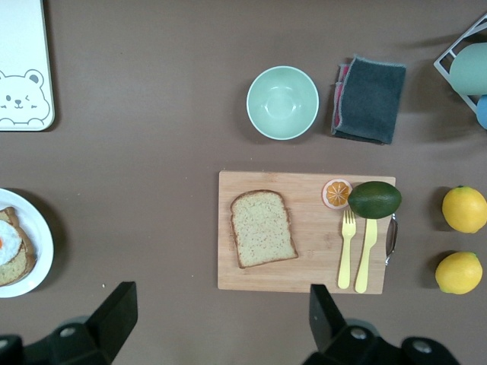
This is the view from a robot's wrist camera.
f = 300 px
<question>how wide the green bowl is?
[a] 3.2 cm [b] 12.0 cm [c] 6.2 cm [d] 1.7 cm</question>
<answer>b</answer>
<question>Please give distance of the green bowl at x=283, y=103 from the plate at x=33, y=222.
[a] 30.5 cm [b] 17.7 cm [c] 10.3 cm [d] 52.6 cm</question>
<answer>d</answer>
<question>What distance separates the cutting board at x=315, y=223 from the camera?
[a] 56.2 cm [b] 29.9 cm</question>
<answer>a</answer>
